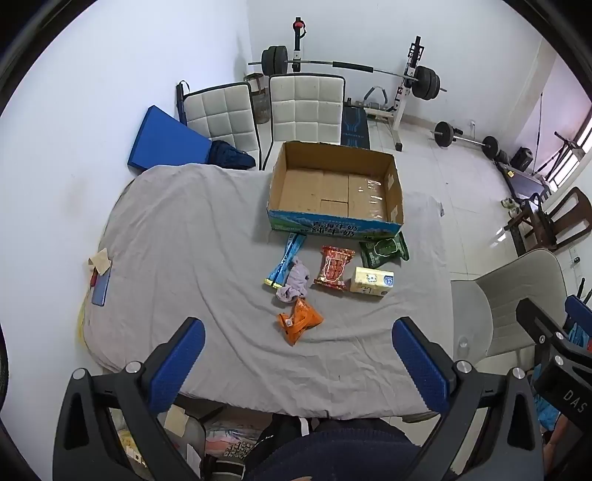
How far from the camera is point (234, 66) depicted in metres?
1.377

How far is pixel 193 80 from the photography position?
37.15 inches

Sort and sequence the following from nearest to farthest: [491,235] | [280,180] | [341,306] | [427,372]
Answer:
1. [427,372]
2. [341,306]
3. [280,180]
4. [491,235]

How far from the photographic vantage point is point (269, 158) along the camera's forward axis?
3.798 ft

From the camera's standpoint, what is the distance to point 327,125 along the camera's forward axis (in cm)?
111.6

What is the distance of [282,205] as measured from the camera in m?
0.588

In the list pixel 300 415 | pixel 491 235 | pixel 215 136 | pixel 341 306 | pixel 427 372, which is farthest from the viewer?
pixel 491 235

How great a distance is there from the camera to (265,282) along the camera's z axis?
0.481 meters

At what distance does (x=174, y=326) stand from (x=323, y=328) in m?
0.337

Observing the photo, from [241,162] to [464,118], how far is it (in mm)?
2490

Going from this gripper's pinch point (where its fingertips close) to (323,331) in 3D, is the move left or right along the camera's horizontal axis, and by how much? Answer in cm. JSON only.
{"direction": "right", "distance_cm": 5.5}

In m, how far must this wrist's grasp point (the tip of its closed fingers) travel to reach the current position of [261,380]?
0.367

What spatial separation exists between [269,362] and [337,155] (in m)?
0.566

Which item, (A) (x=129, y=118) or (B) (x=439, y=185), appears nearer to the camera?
(A) (x=129, y=118)

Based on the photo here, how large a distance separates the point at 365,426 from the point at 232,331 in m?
0.356

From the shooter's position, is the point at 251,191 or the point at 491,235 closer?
the point at 251,191

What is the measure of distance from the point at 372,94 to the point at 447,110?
892 mm

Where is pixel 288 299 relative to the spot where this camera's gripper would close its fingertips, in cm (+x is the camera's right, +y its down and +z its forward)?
(-2.0, 6.8, 34.7)

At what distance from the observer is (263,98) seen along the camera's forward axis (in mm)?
1784

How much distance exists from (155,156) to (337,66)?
1.573 meters

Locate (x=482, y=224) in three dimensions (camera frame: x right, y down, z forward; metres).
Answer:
(1.560, -0.226, 1.442)

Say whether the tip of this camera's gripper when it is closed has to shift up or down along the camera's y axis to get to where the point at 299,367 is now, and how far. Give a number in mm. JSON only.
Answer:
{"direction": "down", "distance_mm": 201}

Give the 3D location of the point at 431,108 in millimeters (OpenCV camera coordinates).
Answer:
(1431, -1532, 1763)

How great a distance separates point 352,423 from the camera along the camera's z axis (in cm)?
36.5

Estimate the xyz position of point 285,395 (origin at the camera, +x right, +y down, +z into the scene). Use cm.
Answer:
(-2.6, 29.1, 39.3)

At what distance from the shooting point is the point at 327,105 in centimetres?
101.5

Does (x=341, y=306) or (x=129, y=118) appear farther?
(x=129, y=118)
